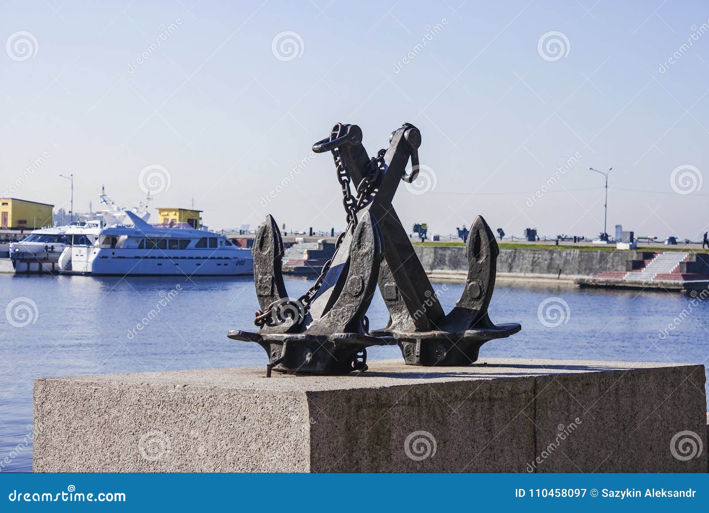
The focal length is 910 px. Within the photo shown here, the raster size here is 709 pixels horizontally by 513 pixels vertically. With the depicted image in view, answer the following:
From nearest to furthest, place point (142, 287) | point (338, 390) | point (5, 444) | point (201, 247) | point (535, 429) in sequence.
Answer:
point (338, 390) < point (535, 429) < point (5, 444) < point (142, 287) < point (201, 247)

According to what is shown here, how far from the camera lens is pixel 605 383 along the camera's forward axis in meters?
5.50

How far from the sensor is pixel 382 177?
5867mm

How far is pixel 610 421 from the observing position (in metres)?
5.51

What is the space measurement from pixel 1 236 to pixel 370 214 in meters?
72.0

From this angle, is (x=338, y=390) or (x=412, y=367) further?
(x=412, y=367)

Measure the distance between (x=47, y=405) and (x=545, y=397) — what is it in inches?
109

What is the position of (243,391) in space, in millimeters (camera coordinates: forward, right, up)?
(4320, -524, -638)

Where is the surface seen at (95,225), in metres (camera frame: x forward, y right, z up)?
(57.25, -16.29, 1.92)

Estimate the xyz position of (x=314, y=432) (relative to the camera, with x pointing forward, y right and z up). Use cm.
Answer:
(417, -18, -81)

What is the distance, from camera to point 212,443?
14.5ft

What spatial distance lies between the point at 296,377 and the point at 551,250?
5145 centimetres

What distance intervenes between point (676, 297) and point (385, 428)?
42.3 metres

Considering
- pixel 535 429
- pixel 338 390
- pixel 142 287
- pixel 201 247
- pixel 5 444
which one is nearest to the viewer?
pixel 338 390

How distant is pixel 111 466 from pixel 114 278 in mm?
50260

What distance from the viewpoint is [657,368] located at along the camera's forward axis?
5.78m

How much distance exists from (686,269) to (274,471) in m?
46.0

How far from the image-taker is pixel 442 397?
473cm

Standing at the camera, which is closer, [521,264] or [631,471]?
[631,471]

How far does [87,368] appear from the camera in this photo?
57.2ft

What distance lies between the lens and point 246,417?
4312 millimetres

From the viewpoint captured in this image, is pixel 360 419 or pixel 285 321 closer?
pixel 360 419

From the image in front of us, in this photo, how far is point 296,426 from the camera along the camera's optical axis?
4184mm
